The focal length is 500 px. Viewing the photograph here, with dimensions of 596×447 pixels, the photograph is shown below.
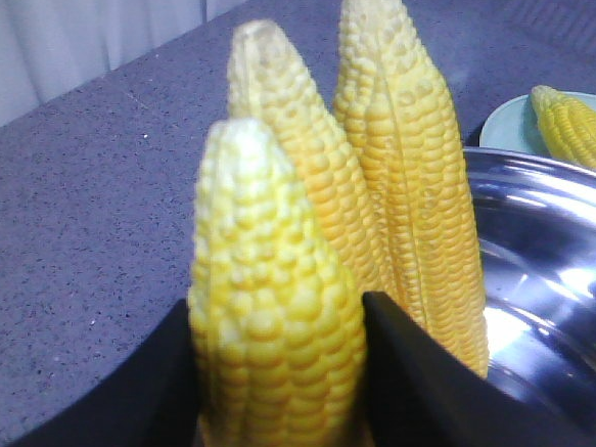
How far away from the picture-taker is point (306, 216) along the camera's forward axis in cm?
9.5

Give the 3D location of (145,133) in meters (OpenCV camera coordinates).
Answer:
(-0.132, -0.078, 0.435)

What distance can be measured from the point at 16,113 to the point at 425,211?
1.255ft

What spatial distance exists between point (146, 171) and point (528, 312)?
0.29 m

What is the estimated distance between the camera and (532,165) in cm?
23.7

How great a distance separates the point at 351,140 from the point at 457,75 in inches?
16.59

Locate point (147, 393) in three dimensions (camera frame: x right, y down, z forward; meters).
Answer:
(-0.024, 0.027, 0.081)

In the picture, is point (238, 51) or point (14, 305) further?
point (14, 305)

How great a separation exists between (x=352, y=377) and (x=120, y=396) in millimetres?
46

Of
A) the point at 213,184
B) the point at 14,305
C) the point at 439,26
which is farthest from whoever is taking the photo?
the point at 439,26

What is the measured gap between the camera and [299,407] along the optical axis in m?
0.10

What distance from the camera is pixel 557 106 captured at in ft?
1.39

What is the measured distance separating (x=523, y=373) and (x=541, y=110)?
0.859 ft

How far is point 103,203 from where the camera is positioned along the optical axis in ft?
1.24

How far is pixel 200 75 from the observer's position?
19.67 inches

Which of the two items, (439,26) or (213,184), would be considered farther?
(439,26)

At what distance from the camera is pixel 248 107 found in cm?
13.1

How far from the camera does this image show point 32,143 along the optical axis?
0.41 meters

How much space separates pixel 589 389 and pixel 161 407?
23.0 cm

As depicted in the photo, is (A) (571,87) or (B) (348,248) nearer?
(B) (348,248)

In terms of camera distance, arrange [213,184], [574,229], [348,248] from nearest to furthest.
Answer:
[213,184] < [348,248] < [574,229]

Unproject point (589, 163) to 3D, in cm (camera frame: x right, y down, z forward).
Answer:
(21.4, -4.5, 38.6)

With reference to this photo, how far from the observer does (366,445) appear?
0.371 ft
